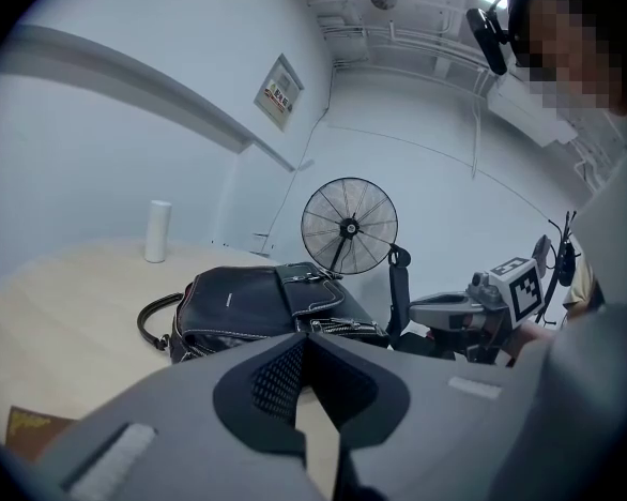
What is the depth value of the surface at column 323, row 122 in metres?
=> Depth: 1.57 meters.
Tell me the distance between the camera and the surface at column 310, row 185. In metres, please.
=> Roughly 1.64 meters.
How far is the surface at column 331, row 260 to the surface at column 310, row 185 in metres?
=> Just about 0.83 meters.
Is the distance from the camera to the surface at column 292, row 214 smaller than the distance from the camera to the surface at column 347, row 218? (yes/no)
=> No
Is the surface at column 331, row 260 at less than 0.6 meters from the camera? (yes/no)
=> No
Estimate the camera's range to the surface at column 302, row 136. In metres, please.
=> Estimated at 1.49 meters.
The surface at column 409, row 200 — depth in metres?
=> About 1.40 meters.
